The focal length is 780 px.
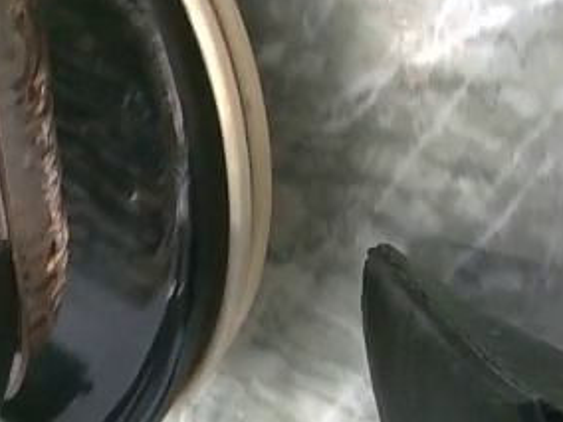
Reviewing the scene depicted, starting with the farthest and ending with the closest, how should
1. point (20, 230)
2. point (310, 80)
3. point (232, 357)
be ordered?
point (232, 357), point (310, 80), point (20, 230)

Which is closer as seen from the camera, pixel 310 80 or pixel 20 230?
pixel 20 230

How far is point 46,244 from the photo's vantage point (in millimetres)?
133

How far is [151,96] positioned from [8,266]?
0.039m

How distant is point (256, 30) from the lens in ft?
0.532

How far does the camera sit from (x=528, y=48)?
0.128 m

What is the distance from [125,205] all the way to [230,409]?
81 mm

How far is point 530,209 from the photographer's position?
5.39 inches

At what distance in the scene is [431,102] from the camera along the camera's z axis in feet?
0.465

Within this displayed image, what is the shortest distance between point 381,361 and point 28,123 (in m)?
0.070

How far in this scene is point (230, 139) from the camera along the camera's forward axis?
0.441 feet

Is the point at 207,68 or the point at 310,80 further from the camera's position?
the point at 310,80

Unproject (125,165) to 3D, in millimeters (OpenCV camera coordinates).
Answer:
(-30, -9, 148)

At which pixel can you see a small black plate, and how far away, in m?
(131, 169), 0.147 m

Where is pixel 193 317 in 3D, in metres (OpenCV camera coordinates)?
(-0.017, 0.020, 0.147)

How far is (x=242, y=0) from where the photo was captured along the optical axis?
162 millimetres

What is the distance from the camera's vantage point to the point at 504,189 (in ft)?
0.454

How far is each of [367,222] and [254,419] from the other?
2.85 inches
